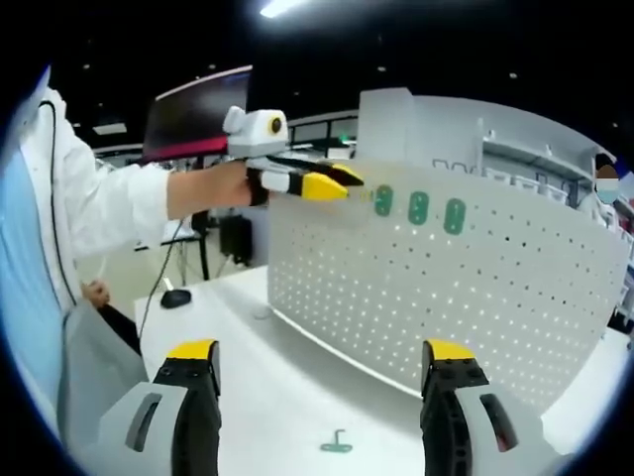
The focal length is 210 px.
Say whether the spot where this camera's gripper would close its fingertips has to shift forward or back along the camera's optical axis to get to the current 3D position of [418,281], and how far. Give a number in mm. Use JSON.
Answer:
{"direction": "forward", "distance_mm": 143}

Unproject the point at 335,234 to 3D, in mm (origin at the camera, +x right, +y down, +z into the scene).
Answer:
(25, -19, 353)

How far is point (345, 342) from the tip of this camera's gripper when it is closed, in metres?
0.289

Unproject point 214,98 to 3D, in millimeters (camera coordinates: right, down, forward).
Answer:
(-394, -544, 563)

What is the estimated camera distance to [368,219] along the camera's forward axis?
1.014 feet

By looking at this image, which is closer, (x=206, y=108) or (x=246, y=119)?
(x=246, y=119)

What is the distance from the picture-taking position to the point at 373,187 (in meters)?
0.292

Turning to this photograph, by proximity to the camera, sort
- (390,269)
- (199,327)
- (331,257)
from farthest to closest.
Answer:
(199,327) > (331,257) > (390,269)

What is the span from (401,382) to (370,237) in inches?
10.80

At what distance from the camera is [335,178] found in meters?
0.268

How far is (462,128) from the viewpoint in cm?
189.3

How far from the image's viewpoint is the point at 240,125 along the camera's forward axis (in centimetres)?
22.5

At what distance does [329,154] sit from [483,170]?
113.07 inches

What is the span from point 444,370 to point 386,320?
256mm

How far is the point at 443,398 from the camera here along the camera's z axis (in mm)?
53

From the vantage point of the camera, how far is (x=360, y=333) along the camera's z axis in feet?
1.159

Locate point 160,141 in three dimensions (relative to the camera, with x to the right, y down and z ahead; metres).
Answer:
(-0.692, -0.452, 0.628)

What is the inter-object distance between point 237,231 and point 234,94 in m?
2.125

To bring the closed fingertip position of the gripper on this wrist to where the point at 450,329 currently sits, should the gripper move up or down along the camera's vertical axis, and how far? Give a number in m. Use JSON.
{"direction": "down", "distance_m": 0.066}

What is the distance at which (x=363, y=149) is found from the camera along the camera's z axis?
8.704 feet

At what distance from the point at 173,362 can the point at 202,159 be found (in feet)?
3.013

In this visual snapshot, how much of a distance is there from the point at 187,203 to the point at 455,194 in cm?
36.6

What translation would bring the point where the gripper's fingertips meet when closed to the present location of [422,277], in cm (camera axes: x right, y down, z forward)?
(13.0, -1.2, 13.9)

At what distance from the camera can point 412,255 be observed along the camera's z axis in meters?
0.272

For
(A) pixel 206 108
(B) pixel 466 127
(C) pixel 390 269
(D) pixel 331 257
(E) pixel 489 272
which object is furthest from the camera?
(B) pixel 466 127

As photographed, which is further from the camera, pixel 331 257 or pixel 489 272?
pixel 331 257

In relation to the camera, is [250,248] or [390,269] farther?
[250,248]
